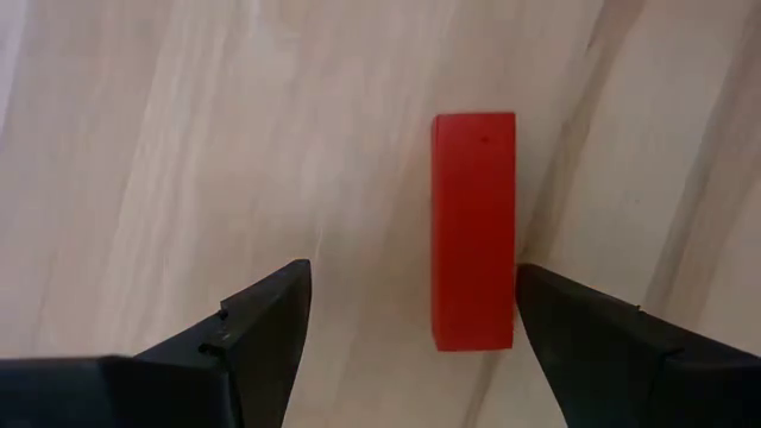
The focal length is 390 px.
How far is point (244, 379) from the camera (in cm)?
6.3
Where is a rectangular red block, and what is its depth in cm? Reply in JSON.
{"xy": [473, 137], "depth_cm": 11.8}
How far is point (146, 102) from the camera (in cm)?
13.7
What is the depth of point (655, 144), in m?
0.136
